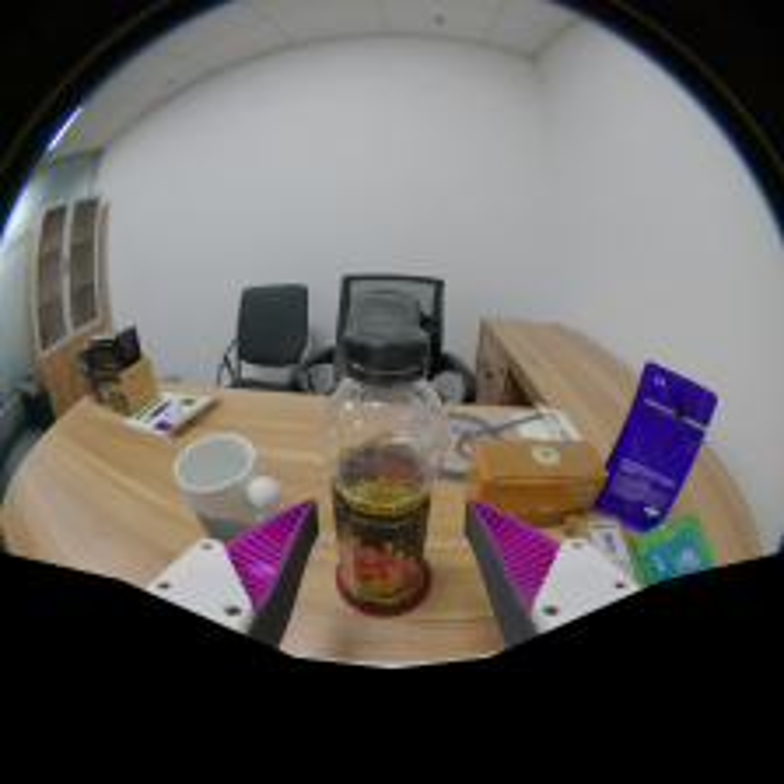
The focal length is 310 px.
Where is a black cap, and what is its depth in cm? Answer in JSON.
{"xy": [383, 351], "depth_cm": 12.8}
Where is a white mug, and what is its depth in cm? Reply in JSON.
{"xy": [218, 477], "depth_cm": 28.7}
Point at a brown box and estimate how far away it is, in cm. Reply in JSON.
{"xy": [540, 484], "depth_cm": 26.7}
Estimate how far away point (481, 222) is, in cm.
134.7
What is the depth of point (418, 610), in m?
0.215
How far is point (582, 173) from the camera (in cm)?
90.1
